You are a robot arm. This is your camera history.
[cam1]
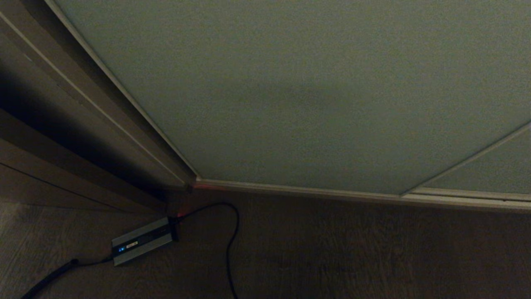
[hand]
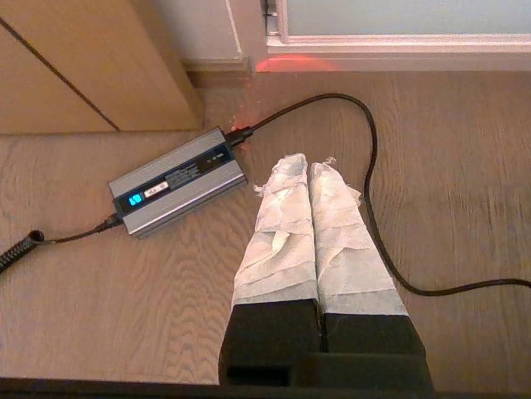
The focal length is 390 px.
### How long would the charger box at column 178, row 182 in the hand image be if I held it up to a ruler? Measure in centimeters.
The span of the charger box at column 178, row 182 in the hand image along its longest direction is 22.6 cm.

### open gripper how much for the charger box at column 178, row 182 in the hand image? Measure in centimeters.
The charger box at column 178, row 182 in the hand image has a width of 11.1 cm.

